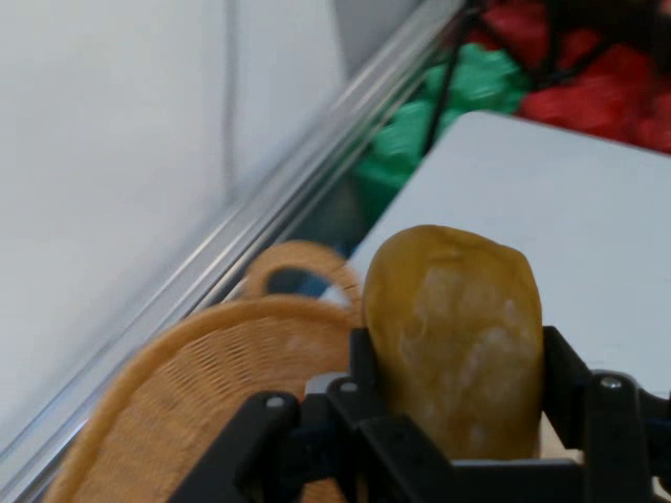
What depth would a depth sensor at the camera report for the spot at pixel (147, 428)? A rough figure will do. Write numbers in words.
fifty-four centimetres
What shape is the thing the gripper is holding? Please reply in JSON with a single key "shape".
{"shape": "rounded oblong"}
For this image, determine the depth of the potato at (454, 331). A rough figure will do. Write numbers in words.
fifteen centimetres
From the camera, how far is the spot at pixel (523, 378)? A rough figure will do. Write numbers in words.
fifteen centimetres
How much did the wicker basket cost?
I can't tell from the photo what the basket cost.
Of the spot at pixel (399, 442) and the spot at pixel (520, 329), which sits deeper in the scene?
the spot at pixel (520, 329)
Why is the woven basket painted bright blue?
The woven basket isn't blue; it's a tan, light brown colour.
